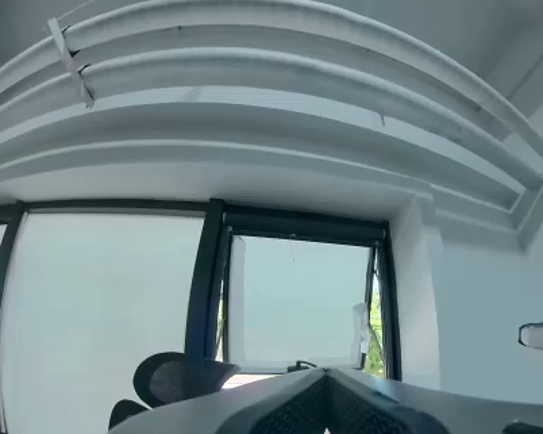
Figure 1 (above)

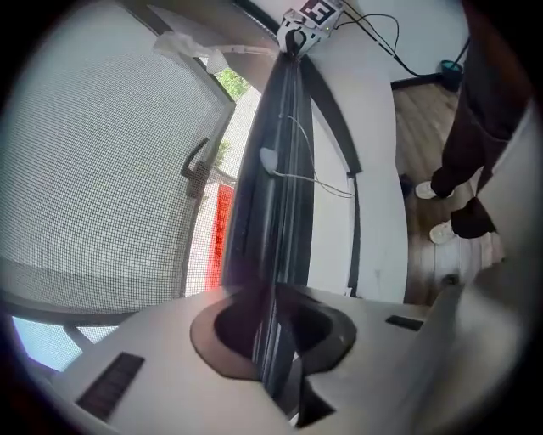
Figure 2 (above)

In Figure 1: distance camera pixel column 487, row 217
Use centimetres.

About 82 cm.

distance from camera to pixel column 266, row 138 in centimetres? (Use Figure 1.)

About 96 cm.

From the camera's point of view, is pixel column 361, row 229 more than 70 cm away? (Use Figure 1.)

Yes.

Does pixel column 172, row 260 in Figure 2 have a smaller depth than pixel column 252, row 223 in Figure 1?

Yes.

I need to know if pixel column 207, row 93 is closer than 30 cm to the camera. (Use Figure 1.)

No.

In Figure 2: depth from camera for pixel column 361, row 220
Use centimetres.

About 78 cm.

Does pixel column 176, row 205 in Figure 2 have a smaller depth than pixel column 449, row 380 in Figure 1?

Yes.

